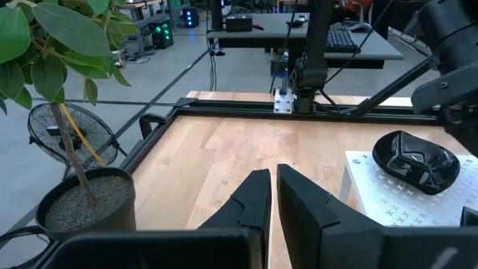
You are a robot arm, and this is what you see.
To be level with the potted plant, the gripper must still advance 0.082 metres.
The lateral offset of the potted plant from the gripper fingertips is 0.133 metres left.
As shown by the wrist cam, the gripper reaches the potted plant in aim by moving up.
